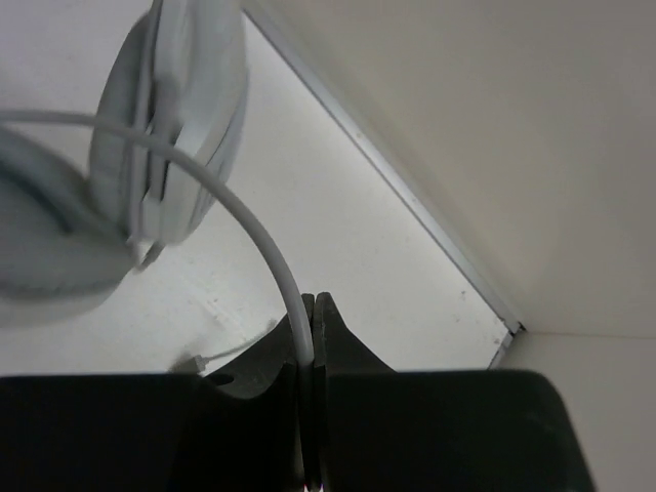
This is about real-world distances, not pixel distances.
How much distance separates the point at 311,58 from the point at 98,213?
468mm

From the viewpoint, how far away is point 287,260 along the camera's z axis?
0.51 meters

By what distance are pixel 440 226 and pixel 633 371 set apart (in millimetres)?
319

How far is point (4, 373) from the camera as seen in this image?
0.37m

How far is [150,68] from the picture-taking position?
14.5cm

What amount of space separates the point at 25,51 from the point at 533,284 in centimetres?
70.0

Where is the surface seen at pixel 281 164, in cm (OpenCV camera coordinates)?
(-6.2, -10.9, 52.1)

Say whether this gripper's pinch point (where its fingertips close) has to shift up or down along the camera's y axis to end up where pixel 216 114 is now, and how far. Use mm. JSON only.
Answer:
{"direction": "up", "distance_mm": 74}

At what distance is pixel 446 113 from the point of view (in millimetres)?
498

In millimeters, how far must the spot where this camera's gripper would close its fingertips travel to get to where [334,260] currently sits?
387

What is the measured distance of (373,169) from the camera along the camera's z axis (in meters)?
0.59

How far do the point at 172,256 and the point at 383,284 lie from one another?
0.28 meters

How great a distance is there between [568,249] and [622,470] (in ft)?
0.85

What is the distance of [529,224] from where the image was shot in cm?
53.6

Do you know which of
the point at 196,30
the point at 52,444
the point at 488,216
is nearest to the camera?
the point at 52,444

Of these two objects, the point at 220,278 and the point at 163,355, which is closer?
the point at 163,355

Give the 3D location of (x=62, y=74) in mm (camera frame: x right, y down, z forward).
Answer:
(-282, -184, 421)

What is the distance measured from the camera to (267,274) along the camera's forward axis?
492 mm

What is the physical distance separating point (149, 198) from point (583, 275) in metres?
0.56

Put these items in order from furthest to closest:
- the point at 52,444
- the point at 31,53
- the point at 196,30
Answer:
the point at 31,53 > the point at 196,30 > the point at 52,444

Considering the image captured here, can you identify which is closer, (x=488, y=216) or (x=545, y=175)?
(x=545, y=175)

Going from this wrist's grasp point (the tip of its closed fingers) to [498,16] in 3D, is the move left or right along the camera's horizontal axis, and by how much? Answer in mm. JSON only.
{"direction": "right", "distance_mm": 165}

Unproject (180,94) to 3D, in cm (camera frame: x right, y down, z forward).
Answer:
(-5.6, -5.8, 15.2)

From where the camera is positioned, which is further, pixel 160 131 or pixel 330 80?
pixel 330 80

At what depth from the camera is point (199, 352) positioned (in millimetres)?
445

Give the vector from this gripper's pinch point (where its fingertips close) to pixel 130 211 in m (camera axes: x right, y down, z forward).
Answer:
(-0.083, -0.036, 0.028)

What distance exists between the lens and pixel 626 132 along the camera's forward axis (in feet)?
1.25
